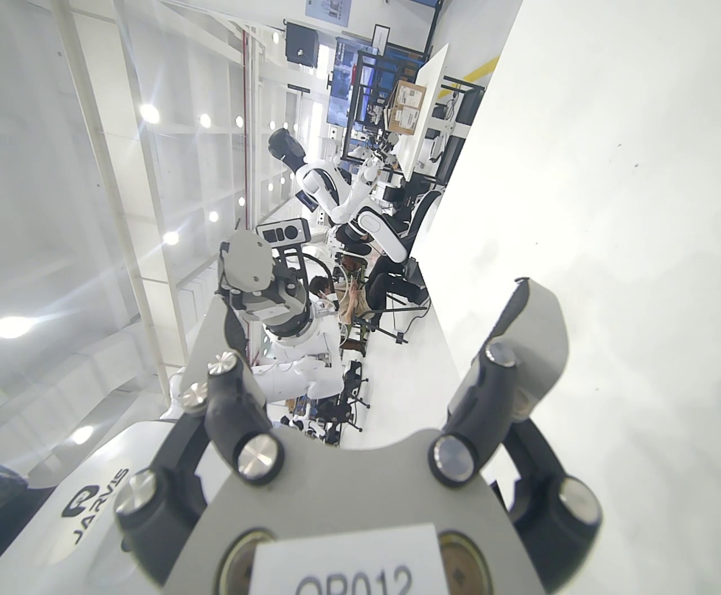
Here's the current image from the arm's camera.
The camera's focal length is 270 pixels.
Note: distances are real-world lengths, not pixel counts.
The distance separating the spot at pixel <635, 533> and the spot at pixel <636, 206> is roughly 199 mm.
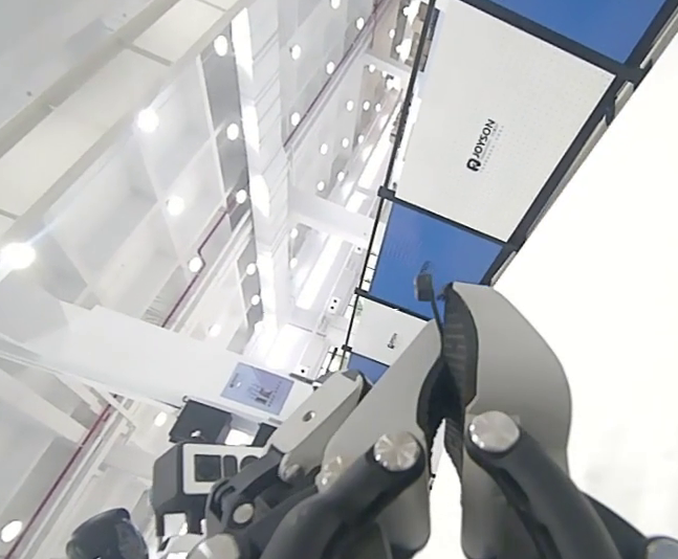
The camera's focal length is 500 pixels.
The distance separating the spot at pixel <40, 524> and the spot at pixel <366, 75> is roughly 7039 mm.
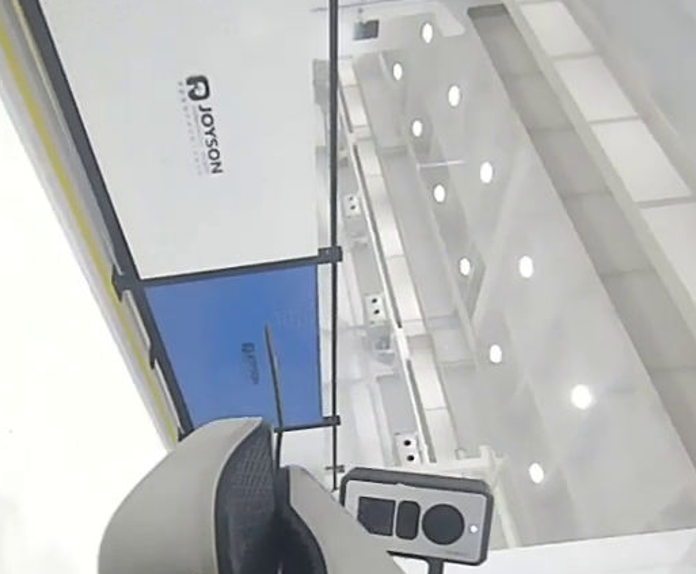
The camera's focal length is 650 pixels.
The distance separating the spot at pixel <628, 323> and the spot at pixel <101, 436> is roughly 4771 mm.
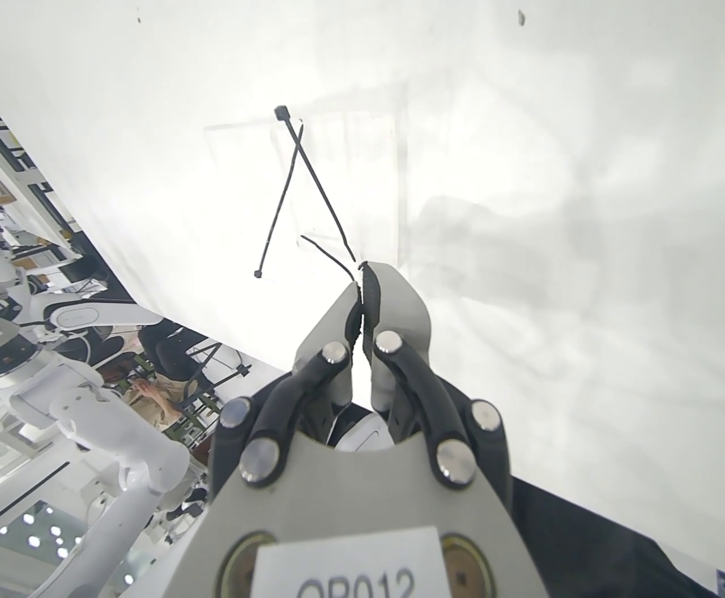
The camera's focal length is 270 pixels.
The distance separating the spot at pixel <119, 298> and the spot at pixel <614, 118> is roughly 2111 mm.
